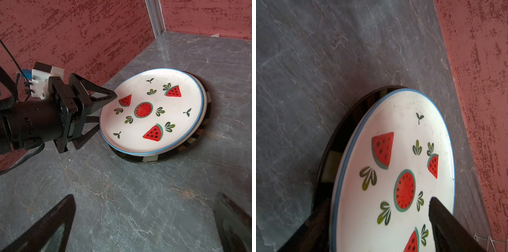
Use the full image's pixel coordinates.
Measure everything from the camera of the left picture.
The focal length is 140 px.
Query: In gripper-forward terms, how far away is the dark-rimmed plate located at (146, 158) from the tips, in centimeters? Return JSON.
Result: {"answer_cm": 12.1}
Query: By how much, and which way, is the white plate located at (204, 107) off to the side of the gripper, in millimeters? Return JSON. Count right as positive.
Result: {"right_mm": 107}
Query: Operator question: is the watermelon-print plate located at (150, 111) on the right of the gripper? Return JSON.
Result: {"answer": true}
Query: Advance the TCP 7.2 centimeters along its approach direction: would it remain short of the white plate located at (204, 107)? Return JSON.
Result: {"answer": true}
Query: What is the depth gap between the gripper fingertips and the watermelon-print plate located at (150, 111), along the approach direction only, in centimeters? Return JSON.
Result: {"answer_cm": 20.4}
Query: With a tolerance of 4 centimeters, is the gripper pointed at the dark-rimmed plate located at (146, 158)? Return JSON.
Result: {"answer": false}
